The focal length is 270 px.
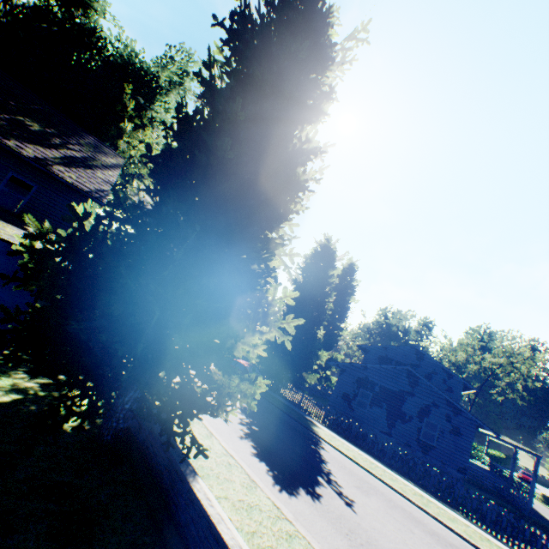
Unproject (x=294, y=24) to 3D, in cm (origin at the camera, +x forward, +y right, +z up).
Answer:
(897, 66, 817)

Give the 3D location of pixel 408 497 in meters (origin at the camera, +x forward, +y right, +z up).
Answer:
(12.54, 6.13, -10.17)

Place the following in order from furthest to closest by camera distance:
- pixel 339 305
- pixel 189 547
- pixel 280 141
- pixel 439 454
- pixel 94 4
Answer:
pixel 339 305 > pixel 94 4 > pixel 439 454 > pixel 280 141 > pixel 189 547

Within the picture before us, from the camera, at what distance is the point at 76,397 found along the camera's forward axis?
5.38 metres

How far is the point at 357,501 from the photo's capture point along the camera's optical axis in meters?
9.94

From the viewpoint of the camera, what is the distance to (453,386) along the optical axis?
95.5 feet

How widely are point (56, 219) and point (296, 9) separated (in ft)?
44.3

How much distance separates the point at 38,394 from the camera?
25.3 ft

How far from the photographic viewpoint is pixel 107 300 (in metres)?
5.71

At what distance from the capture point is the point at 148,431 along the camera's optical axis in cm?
712

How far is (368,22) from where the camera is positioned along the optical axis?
9.72 m

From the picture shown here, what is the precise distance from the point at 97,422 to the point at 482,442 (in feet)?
344

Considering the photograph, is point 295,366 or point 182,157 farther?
point 295,366

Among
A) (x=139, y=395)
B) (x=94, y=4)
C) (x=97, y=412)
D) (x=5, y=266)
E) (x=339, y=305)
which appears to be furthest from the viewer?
(x=339, y=305)

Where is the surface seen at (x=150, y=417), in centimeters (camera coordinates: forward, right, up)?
(738, -333, -384)

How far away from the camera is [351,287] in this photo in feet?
176

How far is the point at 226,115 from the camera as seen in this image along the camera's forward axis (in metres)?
7.04

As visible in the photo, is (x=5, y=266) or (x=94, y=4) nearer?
(x=5, y=266)

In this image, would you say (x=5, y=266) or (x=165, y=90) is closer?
(x=5, y=266)

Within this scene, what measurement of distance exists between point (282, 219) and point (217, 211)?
201cm

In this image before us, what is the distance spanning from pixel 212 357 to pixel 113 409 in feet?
12.3

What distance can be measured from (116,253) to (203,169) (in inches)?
118

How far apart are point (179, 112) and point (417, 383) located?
24.2 meters
